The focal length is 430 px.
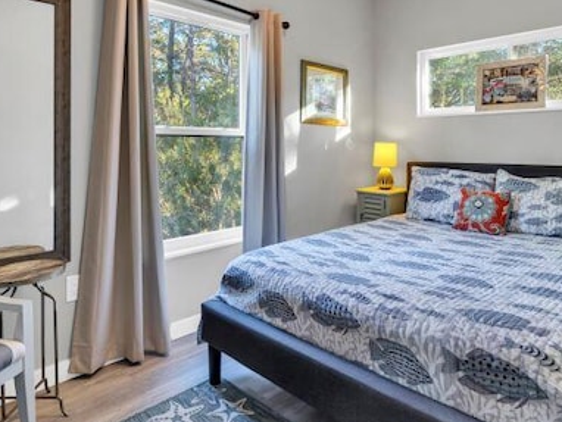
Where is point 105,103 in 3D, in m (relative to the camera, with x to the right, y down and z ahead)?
(-0.95, -0.60, 2.35)

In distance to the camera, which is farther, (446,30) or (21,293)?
(446,30)

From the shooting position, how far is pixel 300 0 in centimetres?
336

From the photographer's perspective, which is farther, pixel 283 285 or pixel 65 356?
pixel 65 356

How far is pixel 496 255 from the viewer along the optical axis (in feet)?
7.42

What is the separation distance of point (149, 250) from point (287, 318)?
1067 millimetres

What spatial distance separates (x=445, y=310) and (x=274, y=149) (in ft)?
6.09

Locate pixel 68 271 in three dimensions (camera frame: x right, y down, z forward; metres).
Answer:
(-1.12, 0.30, 2.42)

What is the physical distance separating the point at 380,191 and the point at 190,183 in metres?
1.69

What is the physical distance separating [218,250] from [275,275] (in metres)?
1.15

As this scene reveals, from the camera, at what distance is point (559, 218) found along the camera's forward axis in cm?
262

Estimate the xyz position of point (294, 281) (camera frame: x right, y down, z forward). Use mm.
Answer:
(70, 305, 1974)

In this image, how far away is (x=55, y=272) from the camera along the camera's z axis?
205cm

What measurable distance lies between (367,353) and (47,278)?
4.67 ft

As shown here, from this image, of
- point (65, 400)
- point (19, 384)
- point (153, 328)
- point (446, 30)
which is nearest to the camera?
point (19, 384)

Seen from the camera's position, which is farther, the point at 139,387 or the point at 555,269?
the point at 139,387

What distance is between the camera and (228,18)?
2.92 m

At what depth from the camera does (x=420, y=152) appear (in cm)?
383

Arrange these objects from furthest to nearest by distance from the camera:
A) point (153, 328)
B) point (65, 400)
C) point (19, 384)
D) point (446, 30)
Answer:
point (446, 30)
point (153, 328)
point (65, 400)
point (19, 384)

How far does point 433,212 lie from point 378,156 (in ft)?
3.01

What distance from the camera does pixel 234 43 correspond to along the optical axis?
3.08 m

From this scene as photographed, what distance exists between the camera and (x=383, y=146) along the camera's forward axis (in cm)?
386

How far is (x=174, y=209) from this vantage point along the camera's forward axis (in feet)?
9.58
